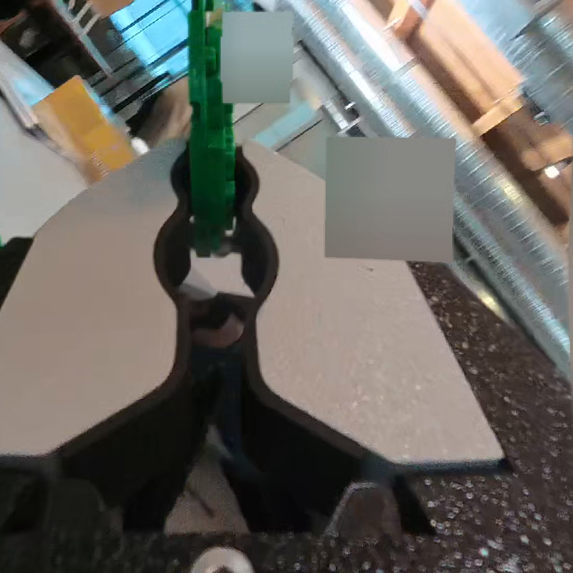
> Which would the camera see as farther away: the surface at (517, 126) or the surface at (254, 261)?
The surface at (517, 126)
> Compare the depth of the surface at (167, 197) and the surface at (234, 227); which is closer to the camera?
The surface at (167, 197)
> Can you tell how far the surface at (336, 312) is from the camera (millimeters)?
Approx. 85 millimetres
> Estimate depth: the surface at (72, 99). I need it in millimeters.
Approx. 741 millimetres
